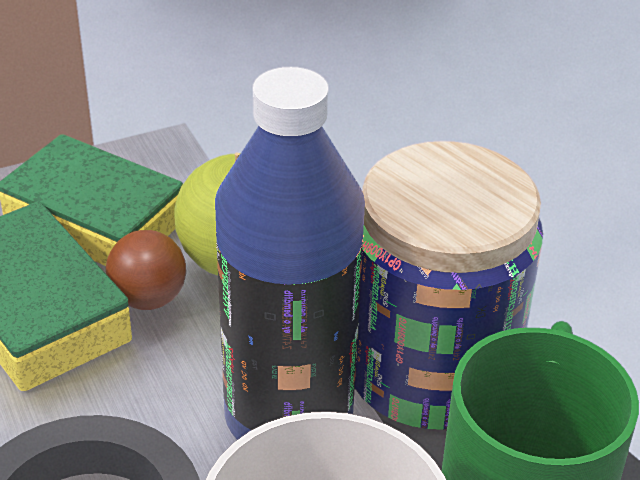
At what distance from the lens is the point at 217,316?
26.53 inches

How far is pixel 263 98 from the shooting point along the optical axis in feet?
1.620

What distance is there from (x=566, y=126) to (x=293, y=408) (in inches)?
65.29

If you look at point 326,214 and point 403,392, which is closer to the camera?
point 326,214

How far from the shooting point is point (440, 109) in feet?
7.167

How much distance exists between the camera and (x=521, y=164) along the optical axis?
6.786ft

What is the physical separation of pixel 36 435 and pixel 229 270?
12.7 centimetres

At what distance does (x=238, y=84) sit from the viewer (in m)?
2.231

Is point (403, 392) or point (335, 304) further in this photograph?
point (403, 392)

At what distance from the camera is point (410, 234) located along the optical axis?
545 mm

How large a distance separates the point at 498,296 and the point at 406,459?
11.6cm

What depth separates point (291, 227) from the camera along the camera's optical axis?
1.677 feet

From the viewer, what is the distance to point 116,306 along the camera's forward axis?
0.635m

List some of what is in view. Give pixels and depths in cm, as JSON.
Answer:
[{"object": "jar", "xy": [440, 271], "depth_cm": 54.8}, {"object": "sponge", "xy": [93, 194], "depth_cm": 70.4}]

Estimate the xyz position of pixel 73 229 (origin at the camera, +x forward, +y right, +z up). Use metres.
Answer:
(0.696, -0.137, 0.006)

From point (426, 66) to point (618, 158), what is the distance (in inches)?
16.02

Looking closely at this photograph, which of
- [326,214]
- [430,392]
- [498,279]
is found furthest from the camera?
[430,392]

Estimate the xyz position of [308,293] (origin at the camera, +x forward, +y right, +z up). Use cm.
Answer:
(53.1, -0.5, -2.3)
